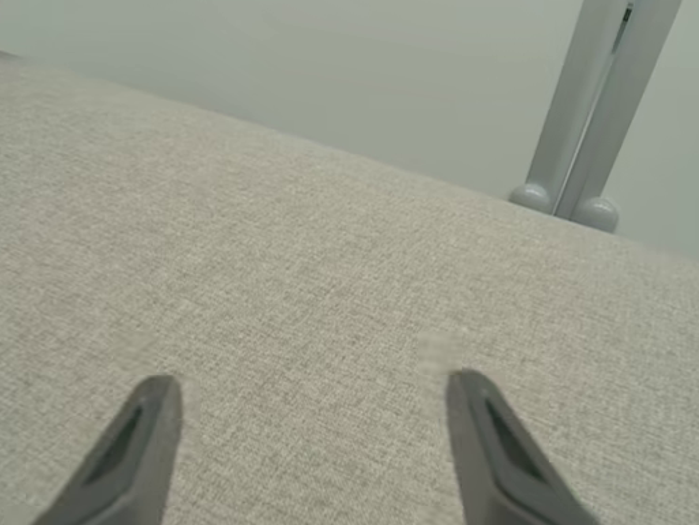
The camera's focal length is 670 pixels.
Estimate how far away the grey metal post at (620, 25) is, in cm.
48.9
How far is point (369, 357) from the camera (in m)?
0.21
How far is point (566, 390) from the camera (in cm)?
20.7
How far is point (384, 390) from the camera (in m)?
0.20
